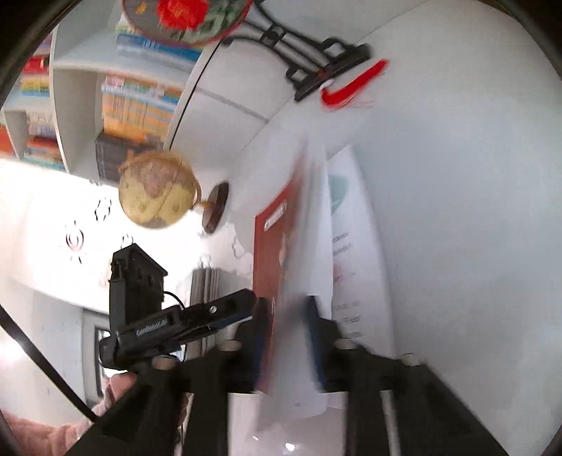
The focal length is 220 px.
Along the camera's viewing axis, pixel <413, 316> is 0.104 meters out.
Along the camera's viewing axis, pixel <172, 154> is 0.377 meters out.
Measured from the camera, the closer of pixel <216, 87> and pixel <214, 226> is pixel <216, 87>.
Pixel <432, 246> sits 0.105 meters from the camera.
The estimated depth of pixel <466, 213> from the camera is 0.088 meters.
Looking through the camera, pixel <390, 348> is about 0.110 meters away.
